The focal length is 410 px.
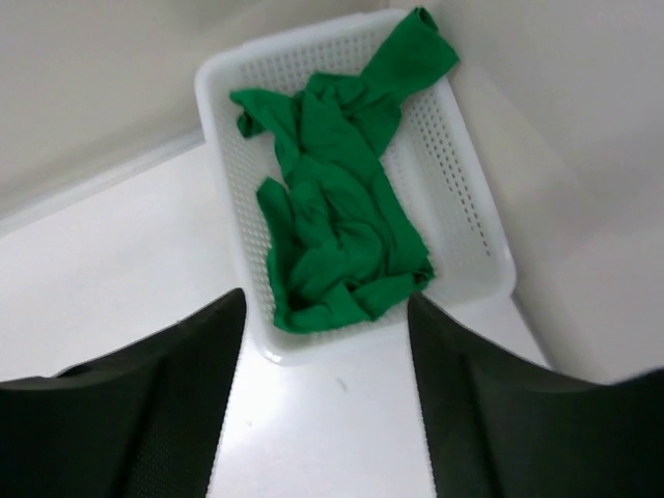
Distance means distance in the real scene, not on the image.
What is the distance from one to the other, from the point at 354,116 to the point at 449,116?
11.8cm

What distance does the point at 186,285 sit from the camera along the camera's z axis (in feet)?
1.665

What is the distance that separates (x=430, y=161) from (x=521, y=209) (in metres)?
0.117

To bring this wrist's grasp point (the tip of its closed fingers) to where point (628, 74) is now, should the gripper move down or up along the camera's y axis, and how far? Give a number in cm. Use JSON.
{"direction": "up", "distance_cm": 12.7}

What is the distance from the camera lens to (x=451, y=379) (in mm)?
90

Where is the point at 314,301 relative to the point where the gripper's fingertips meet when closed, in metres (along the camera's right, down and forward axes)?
(-0.022, 0.039, 0.281)

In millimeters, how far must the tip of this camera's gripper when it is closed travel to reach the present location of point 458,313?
274

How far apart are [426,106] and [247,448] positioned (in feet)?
1.474

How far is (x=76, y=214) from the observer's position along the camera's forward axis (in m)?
0.527

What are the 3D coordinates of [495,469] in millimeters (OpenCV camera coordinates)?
(26, 37, 67)

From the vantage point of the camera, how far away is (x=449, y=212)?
0.471 m

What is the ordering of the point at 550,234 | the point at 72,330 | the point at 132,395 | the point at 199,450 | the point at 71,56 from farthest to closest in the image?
the point at 72,330
the point at 550,234
the point at 71,56
the point at 199,450
the point at 132,395

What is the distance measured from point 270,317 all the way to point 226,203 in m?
0.122

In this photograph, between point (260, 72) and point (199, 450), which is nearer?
point (199, 450)

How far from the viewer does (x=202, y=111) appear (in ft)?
1.396

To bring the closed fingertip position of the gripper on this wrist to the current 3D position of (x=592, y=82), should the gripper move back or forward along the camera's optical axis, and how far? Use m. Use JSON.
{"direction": "forward", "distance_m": 0.131}

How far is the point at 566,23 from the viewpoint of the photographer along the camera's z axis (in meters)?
0.276

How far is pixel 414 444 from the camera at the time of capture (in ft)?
1.543

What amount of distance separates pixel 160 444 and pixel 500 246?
383mm

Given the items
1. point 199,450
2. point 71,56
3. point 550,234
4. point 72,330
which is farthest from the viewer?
point 72,330

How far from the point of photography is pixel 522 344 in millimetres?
492

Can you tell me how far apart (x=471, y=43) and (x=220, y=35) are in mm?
256

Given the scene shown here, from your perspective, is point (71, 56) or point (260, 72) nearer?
point (71, 56)

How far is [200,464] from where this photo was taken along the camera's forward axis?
10.4 cm

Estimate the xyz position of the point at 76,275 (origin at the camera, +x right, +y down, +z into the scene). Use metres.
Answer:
(-0.336, 0.037, 0.512)

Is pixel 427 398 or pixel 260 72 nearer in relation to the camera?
pixel 427 398

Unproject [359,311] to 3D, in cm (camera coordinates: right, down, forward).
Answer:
(1.8, 6.4, 39.7)
